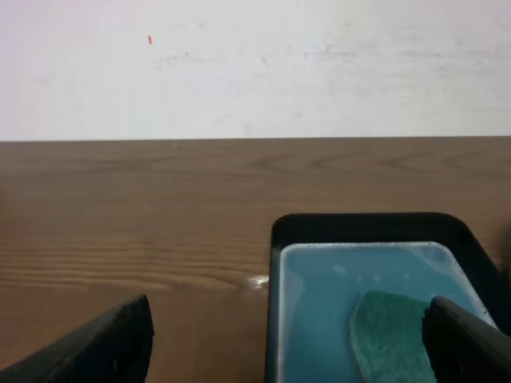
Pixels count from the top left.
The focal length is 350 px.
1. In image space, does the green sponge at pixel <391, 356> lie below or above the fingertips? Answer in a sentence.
In the shot, the green sponge at pixel <391, 356> is below the fingertips.
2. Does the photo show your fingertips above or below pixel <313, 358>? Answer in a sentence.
The fingertips appear above pixel <313, 358> in the photo.
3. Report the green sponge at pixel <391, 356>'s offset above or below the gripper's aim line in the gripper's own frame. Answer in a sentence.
For the arm to point straight at the green sponge at pixel <391, 356>, its up/down shift in the gripper's own frame is 12.8 cm down.
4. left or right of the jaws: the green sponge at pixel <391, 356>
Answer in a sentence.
With the gripper as reference, the green sponge at pixel <391, 356> sits to the right.
